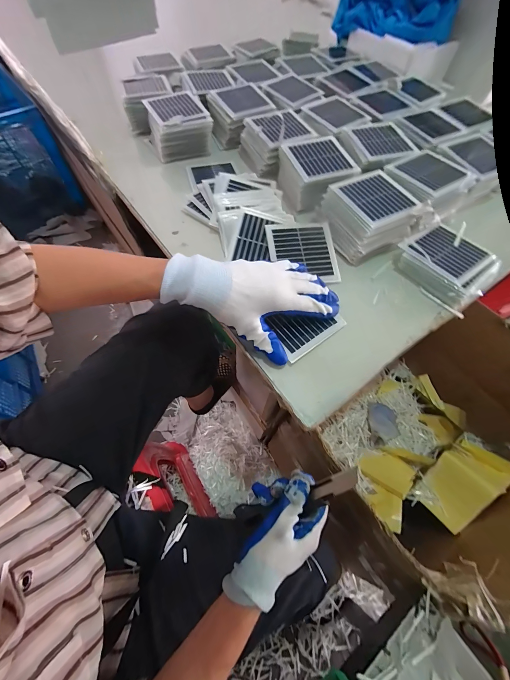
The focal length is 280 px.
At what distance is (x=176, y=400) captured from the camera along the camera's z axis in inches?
42.94

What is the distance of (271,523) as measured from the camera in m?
0.29

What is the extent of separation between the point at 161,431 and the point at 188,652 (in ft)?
2.62

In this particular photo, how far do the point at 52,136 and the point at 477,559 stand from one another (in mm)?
2070

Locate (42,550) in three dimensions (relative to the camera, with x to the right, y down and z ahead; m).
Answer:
(-0.168, 0.165, 0.214)

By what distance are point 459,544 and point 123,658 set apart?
648 mm

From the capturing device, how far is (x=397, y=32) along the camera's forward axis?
633mm

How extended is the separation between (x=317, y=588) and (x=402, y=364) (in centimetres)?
78.0

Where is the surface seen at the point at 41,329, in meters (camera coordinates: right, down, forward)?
(-0.227, -0.012, 0.285)

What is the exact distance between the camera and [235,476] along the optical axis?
2.839 ft

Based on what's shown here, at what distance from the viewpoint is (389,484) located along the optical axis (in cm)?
69.2

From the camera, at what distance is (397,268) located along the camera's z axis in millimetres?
409

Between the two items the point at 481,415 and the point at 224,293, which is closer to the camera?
the point at 224,293

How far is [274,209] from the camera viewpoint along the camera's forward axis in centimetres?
41.4

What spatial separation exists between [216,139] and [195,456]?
0.88m

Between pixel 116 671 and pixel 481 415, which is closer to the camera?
pixel 116 671

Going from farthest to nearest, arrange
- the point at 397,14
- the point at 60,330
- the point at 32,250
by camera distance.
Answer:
the point at 60,330 > the point at 397,14 > the point at 32,250

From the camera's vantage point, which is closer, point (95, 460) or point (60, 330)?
point (95, 460)

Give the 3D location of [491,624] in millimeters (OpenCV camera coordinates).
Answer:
(319, 384, 388)

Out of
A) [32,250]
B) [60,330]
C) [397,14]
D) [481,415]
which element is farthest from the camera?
[60,330]

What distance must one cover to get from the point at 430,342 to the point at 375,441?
0.36 m

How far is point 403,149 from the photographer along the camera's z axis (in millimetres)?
457

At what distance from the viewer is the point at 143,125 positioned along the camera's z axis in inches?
21.59
